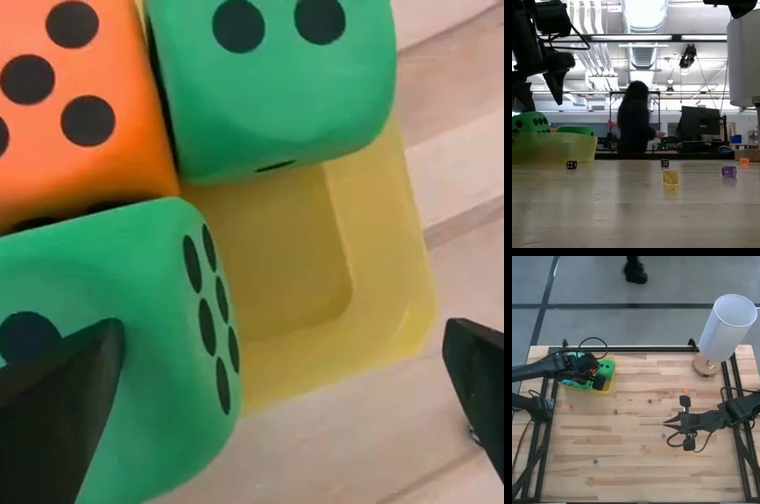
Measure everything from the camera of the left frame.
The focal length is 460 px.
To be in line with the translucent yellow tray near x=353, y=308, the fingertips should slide 4.6 centimeters right.
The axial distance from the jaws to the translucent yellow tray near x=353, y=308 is 11.7 centimeters.
